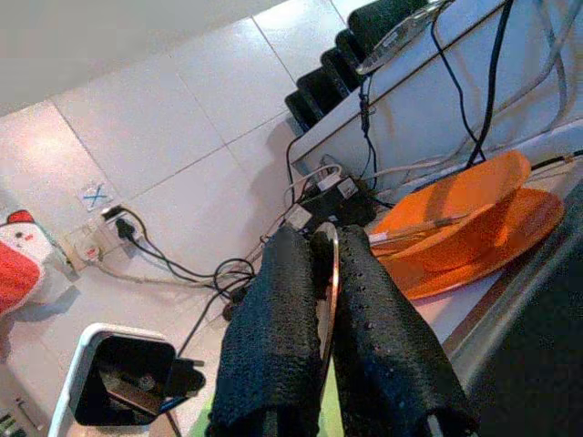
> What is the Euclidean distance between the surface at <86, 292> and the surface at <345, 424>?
Roughly 77.6 centimetres.
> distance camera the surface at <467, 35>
Roughly 43.3 centimetres.
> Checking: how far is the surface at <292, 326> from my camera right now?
Roughly 6.2 centimetres.
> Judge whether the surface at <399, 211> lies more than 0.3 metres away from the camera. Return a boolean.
True
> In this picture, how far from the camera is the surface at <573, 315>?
Roughly 27.7 centimetres.
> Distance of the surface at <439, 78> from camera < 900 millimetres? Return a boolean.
True
